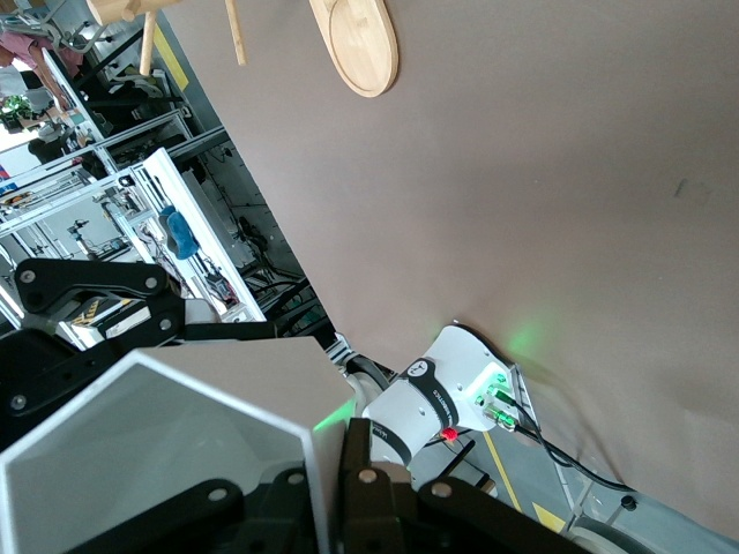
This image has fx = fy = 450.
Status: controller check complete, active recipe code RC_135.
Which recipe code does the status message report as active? The active recipe code is RC_135.
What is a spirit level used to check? A spirit level is used to check whether a surface is perfectly horizontal or vertical.
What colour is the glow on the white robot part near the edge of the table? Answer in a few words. Bright green.
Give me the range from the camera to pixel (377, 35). approximately 58.1cm
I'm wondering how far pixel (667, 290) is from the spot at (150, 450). approximately 50.0cm
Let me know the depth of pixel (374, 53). approximately 60.5cm
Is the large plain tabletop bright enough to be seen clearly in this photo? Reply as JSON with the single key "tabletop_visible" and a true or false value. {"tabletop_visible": true}
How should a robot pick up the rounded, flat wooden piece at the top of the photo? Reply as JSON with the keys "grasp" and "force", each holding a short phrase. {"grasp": "pinch it by the rim", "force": "gentle but firm"}
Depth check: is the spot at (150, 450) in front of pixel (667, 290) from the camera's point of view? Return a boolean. true
